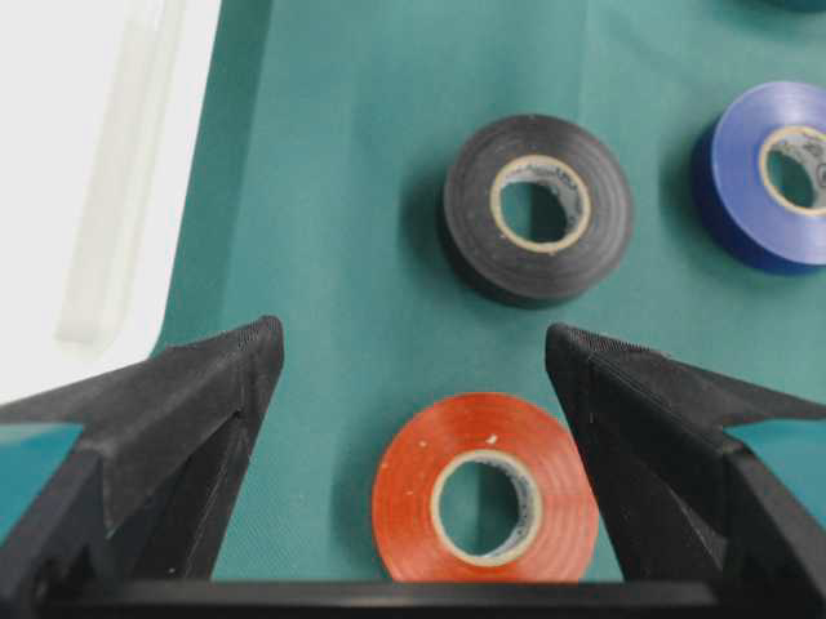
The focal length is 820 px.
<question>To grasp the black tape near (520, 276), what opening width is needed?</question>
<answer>Around 2.7 in</answer>
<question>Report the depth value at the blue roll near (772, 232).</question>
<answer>Around 11.8 in</answer>
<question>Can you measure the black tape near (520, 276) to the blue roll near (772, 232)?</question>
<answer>Around 3.9 in</answer>
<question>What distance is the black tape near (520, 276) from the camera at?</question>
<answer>Around 11.2 in</answer>
